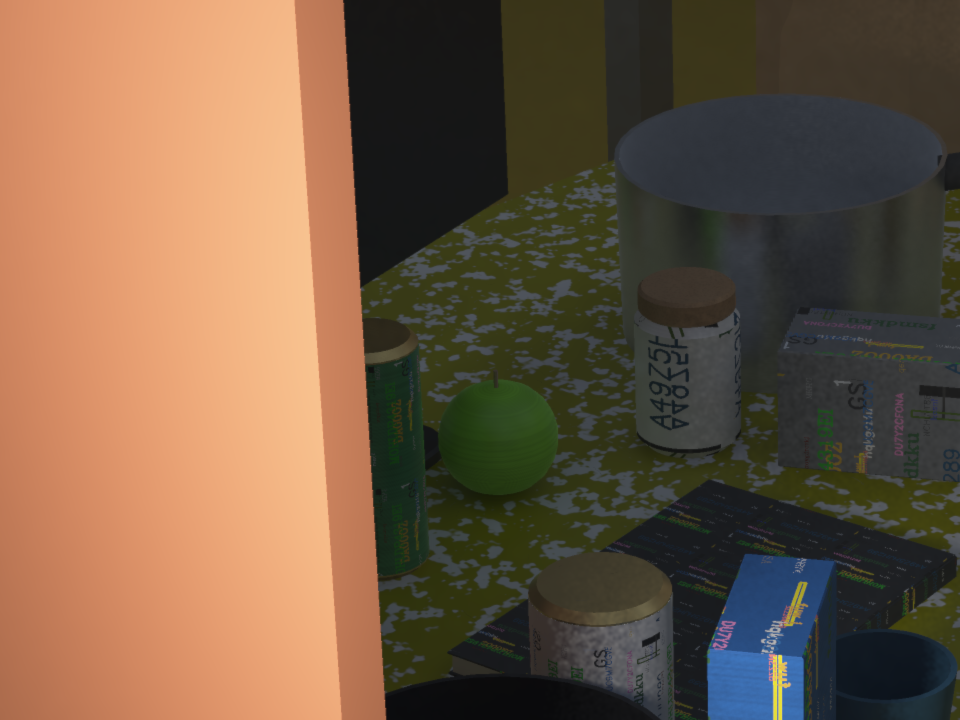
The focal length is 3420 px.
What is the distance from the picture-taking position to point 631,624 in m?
1.540

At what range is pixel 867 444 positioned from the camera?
6.276ft

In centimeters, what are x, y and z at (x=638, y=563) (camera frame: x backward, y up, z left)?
(-158.0, -9.4, -7.3)

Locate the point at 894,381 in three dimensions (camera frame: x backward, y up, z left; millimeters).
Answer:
(-1892, -12, -229)

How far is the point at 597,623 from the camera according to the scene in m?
1.537

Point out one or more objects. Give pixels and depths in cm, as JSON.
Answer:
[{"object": "pot", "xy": [786, 176], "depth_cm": 216.9}]

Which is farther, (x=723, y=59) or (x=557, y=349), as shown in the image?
(x=723, y=59)

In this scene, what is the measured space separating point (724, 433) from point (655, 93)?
1.627 metres

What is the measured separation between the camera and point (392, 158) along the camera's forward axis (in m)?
2.000

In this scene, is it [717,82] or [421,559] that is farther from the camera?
[717,82]

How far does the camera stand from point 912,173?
6.934ft

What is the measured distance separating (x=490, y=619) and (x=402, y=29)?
1.260ft

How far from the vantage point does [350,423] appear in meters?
1.163

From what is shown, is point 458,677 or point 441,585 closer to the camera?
point 458,677

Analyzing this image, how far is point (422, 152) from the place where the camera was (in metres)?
2.027

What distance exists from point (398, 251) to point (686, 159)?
22.5 centimetres

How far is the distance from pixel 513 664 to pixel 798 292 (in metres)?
0.375

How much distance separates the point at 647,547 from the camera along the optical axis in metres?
1.825
